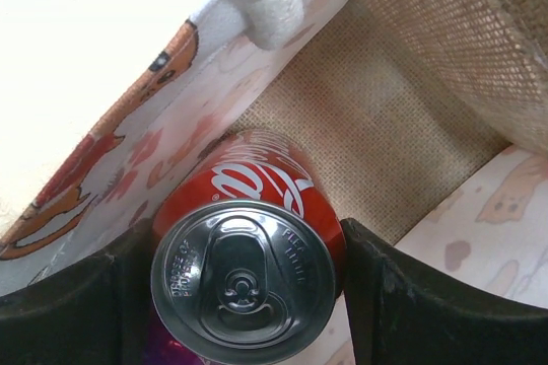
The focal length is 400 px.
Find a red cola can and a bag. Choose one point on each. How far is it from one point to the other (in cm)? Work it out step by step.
Red cola can: pixel (249, 262), depth ≈ 11.2 cm
Bag: pixel (435, 62), depth ≈ 14.3 cm
Difference in the image plane ≈ 9.4 cm
Depth difference = 14.3 - 11.2 = 3.1 cm
Total distance = √(difference in the image plane² + depth difference²) = √(9.4² + 3.1²) = 9.9 cm
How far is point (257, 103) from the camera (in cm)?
21.4
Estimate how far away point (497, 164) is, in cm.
19.7
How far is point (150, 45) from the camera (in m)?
0.212
